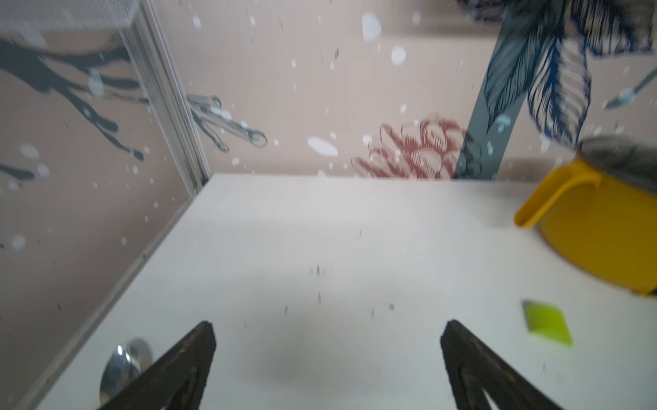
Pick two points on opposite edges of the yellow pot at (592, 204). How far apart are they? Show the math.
True span ≈ 15.9 cm
Edge pixels: (585, 140), (585, 270)
Apparent span = 270 - 140 = 130 px
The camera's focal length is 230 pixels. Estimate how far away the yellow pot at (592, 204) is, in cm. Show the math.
Depth = focal length × true span / apparent span = 230 × 15.9 / 130 = 28.1 cm
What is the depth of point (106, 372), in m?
0.21
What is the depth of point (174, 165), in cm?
45.0
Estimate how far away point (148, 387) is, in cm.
6.4
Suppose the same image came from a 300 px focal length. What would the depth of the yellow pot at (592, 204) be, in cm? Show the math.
Depth = focal length × true span / apparent span = 300 × 15.9 / 130 = 36.7 cm
